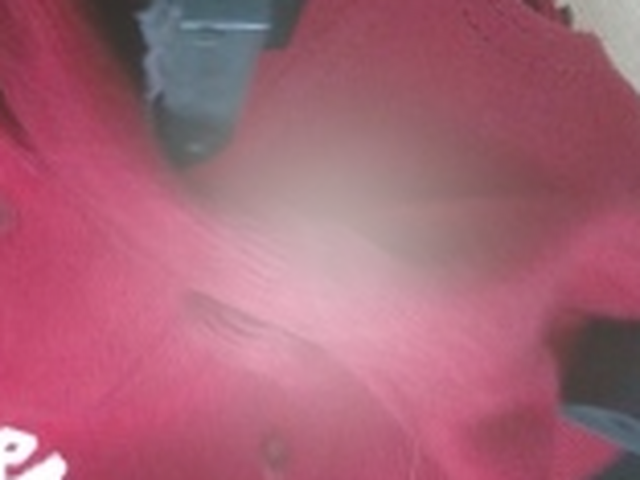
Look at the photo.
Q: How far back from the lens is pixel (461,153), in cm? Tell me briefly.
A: The camera sees pixel (461,153) at a depth of 13.2 cm.
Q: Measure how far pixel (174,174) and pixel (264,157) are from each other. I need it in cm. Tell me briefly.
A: The distance separating pixel (174,174) and pixel (264,157) is roughly 2.0 cm.
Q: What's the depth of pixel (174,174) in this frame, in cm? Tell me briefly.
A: Measured from the camera, pixel (174,174) is 9.2 cm away.
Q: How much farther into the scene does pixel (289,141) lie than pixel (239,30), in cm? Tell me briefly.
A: Depth-wise, pixel (289,141) exceeds pixel (239,30) by 3.9 cm.
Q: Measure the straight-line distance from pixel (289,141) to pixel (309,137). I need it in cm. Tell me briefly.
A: distance from pixel (289,141) to pixel (309,137) is roughly 0.4 cm
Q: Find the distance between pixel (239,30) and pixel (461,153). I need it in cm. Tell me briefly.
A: Pixel (239,30) and pixel (461,153) sit about 6.5 cm from each other.
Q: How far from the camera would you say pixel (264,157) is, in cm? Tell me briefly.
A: From the lens, pixel (264,157) is about 11.0 cm away.
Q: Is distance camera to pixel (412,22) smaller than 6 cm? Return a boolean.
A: False
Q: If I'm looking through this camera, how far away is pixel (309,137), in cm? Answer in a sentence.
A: Seen from the camera, pixel (309,137) lies at a depth of 11.5 cm.
